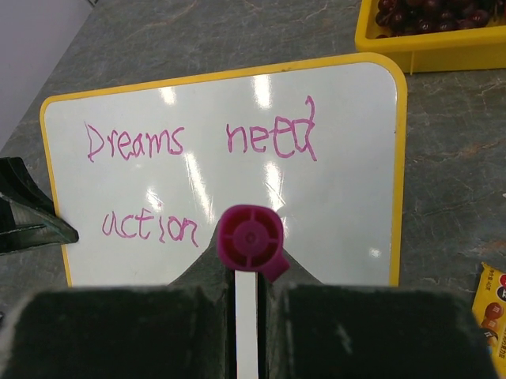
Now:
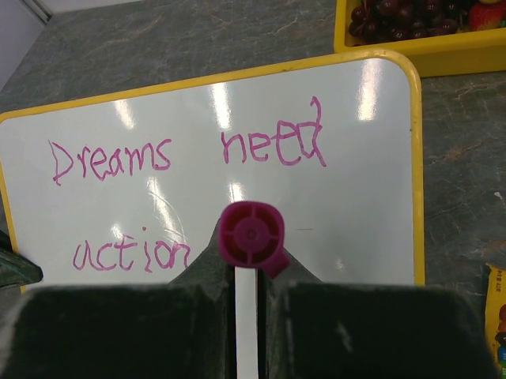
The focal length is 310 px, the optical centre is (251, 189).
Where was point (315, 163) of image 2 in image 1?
[307, 157]
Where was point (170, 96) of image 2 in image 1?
[184, 89]
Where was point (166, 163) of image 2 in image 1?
[179, 149]
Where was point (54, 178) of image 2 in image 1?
[89, 156]
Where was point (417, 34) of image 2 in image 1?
[443, 26]
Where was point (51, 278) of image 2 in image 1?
[85, 240]
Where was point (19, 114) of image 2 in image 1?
[62, 98]
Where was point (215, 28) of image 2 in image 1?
[246, 14]
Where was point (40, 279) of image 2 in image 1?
[76, 241]
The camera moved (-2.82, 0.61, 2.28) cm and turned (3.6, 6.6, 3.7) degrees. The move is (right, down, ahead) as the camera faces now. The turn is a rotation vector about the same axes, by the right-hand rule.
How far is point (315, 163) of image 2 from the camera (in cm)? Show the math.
In image 1: (307, 157)
Lens distortion: small
Corrected for the turn = (307, 157) rotated by (-3.6, -6.6, -3.7) degrees = (269, 175)
Disparity in x = 269 - 315 = -46 px
Pixels from centre = 269 - 251 = 18 px
Depth = (focal length · move right - pixels from centre · move ahead) / disparity = (310 · (-2.82) - 18 · 2.28) / (-46) = (-874.2 - 41.04) / (-46) = -915.24 / (-46) = 19.9 cm
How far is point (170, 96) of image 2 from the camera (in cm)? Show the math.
In image 1: (184, 89)
Lens distortion: small
Corrected for the turn = (184, 89) rotated by (-3.6, -6.6, -3.7) degrees = (141, 113)
Disparity in x = 141 - 170 = -29 px
Pixels from centre = 141 - 251 = -110 px
Depth = (focal length · move right - pixels from centre · move ahead) / disparity = (310 · (-2.82) - (-110) · 2.28) / (-29) = (-874.2 - (-250.8)) / (-29) = -623.4 / (-29) = 21.5 cm
